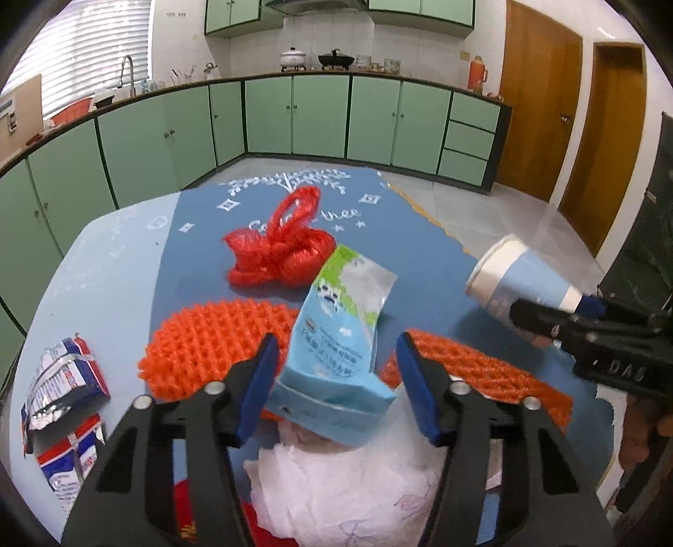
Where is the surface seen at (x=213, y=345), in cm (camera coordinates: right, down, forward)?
(-6.9, 3.8, 12.7)

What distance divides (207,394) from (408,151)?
199.8 centimetres

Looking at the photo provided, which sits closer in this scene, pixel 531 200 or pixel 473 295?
pixel 473 295

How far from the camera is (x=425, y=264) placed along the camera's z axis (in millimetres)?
241

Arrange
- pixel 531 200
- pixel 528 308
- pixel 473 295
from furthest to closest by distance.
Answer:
pixel 531 200, pixel 473 295, pixel 528 308

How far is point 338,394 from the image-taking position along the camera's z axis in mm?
95

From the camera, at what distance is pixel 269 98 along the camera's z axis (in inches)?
65.96

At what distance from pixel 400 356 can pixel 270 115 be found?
7.338 ft

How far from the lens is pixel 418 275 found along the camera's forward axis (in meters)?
0.228

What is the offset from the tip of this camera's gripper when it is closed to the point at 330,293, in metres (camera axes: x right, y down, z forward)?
(-0.004, -0.025, 0.017)

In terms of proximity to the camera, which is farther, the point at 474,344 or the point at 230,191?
the point at 230,191

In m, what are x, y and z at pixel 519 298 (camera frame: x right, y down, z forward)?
(0.112, 0.014, 0.132)

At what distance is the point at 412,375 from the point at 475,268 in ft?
0.316

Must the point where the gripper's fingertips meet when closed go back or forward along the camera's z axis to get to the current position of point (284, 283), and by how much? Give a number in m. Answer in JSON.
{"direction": "forward", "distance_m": 0.062}

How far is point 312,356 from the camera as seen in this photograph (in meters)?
0.103

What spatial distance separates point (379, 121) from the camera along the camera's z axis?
5.342 feet

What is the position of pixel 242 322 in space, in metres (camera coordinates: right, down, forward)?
(-0.055, 0.026, 0.138)

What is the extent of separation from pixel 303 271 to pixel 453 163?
1924mm

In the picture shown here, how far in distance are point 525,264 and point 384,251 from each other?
139 millimetres

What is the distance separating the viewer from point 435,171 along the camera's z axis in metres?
1.756

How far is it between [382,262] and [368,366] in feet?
0.432

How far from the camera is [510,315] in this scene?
13.4cm

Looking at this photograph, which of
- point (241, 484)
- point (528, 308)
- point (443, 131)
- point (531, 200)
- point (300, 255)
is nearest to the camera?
point (241, 484)

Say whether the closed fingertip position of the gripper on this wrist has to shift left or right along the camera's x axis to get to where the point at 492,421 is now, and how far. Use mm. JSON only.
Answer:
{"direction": "right", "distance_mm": 47}

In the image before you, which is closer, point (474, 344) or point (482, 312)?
point (474, 344)

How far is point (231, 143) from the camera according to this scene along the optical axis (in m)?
1.807

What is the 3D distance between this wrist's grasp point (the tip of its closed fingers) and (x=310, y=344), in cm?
2.6
